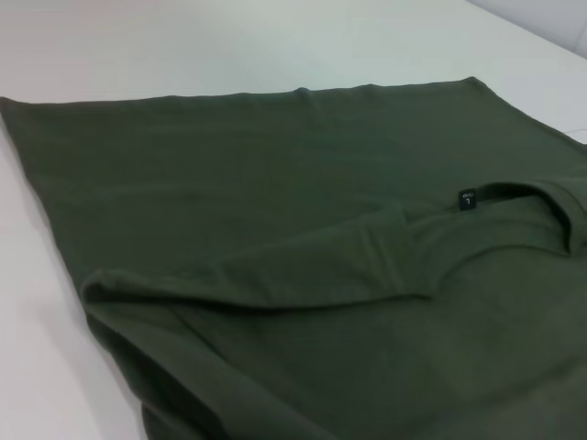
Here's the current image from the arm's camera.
> Point x=268, y=345 — depth?
approx. 28.4 centimetres
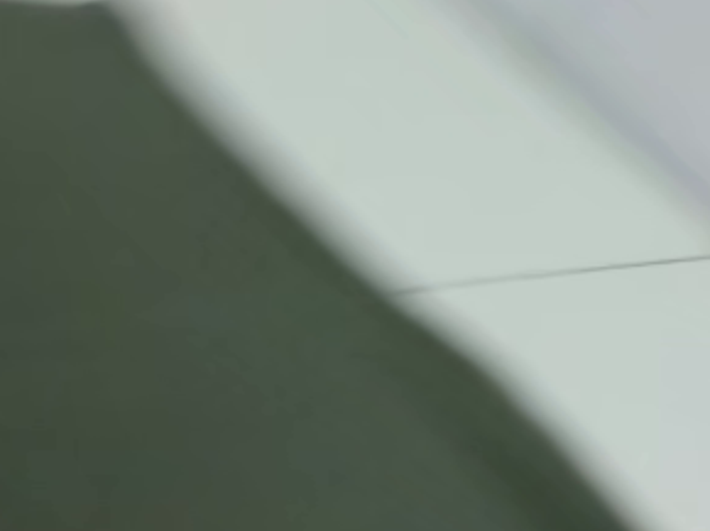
> Point x=15, y=30 — depth?
approx. 63.1 centimetres
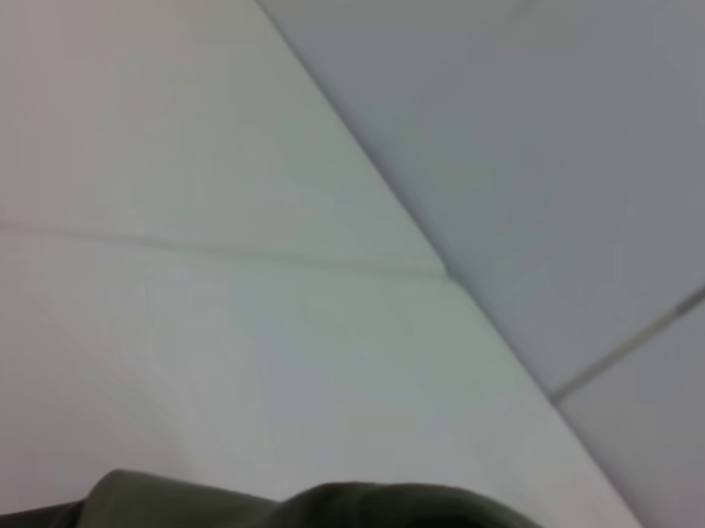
> Point x=290, y=377 — depth?
approx. 51.1 centimetres
